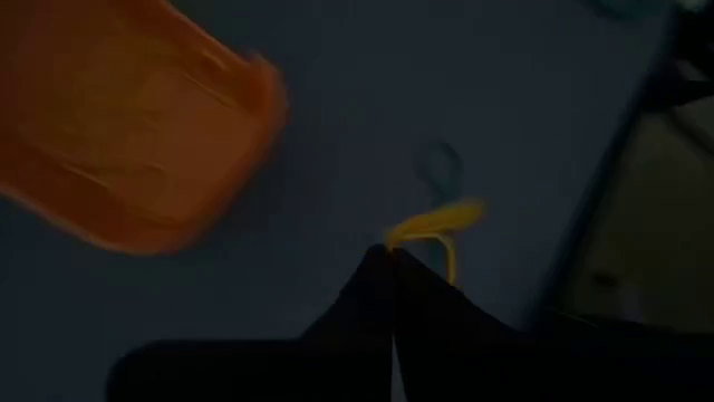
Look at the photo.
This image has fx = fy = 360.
Looking from the camera, how much further away is the point at <542, 121> than the point at <79, 288> (cm)? -> 7.8
From the camera, how far is the point at <488, 230> (cm)? -> 24.7
What is the true 3D distance from the point at <465, 300> to the point at <79, 288> (cm)? -> 20.3
Which is closest to the camera between the point at <465, 300> and the point at <44, 39>? -> point at <465, 300>
Let me know how far beyond the point at <201, 192> the point at <662, 50> sits along the viewing direction. Report lengths in cm. -> 10.1
Can you estimate how far the point at <662, 50> is from the point at <44, 39> (cm)? -> 43.1
